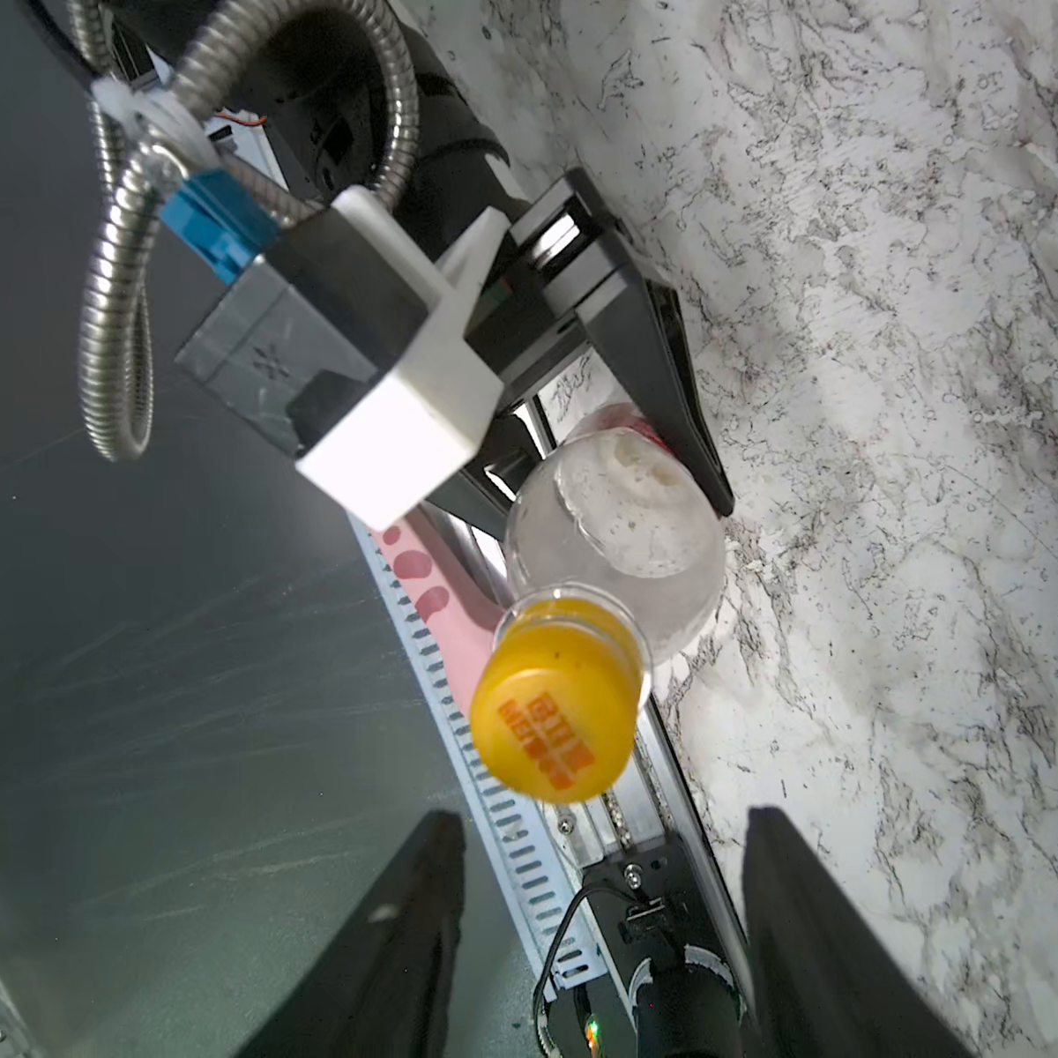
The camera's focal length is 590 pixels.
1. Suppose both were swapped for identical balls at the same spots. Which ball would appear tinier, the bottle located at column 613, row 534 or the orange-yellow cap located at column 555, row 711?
the bottle
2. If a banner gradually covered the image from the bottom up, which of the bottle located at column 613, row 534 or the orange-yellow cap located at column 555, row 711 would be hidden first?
the orange-yellow cap
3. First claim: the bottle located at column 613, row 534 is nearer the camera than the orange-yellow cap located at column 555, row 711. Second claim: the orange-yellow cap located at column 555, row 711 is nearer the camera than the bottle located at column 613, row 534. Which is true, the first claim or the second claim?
the second claim
